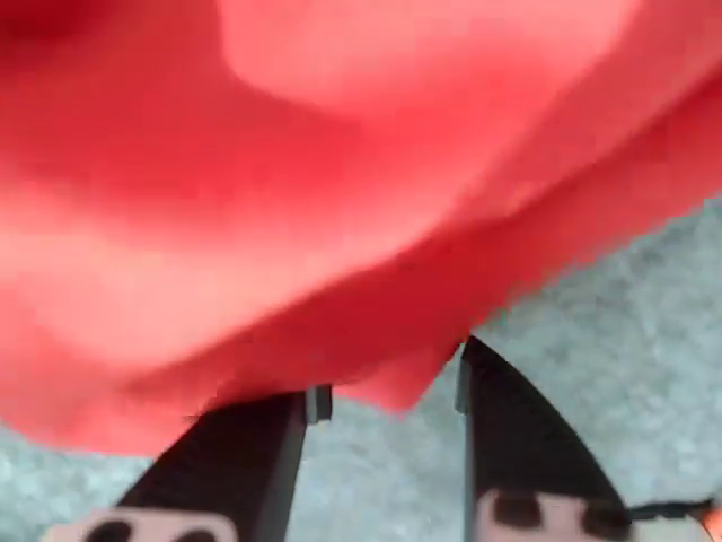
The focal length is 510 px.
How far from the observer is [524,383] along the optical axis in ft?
0.362

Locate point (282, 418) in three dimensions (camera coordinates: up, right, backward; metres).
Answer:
(-0.030, -0.016, -0.104)

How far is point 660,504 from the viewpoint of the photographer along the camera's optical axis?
0.198m

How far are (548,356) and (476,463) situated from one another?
6.8 centimetres

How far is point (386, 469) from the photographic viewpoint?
0.532ft

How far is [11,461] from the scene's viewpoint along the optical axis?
138mm

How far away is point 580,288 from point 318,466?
0.092m

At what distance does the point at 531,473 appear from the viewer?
83mm

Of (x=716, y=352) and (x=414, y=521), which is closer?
(x=716, y=352)

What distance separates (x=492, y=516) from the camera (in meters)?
0.072

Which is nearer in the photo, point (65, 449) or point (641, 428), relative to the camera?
point (65, 449)

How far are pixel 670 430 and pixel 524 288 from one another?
9.2 centimetres

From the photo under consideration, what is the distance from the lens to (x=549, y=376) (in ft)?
0.486

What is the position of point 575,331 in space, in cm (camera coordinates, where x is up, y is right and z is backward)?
(-1.6, 5.9, -13.9)

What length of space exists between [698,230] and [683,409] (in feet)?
0.233

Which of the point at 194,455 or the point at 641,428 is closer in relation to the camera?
the point at 194,455

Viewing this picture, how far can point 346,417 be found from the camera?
14.6cm

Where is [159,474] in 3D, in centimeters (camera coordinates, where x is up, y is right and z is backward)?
(-3.4, -3.3, -8.5)

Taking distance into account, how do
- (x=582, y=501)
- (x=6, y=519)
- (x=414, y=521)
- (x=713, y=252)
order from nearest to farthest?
(x=582, y=501), (x=713, y=252), (x=6, y=519), (x=414, y=521)

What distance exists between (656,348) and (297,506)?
121mm

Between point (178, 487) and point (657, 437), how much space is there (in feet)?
0.522

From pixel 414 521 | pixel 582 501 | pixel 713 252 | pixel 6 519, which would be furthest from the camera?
pixel 414 521

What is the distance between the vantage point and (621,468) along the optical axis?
0.180 metres
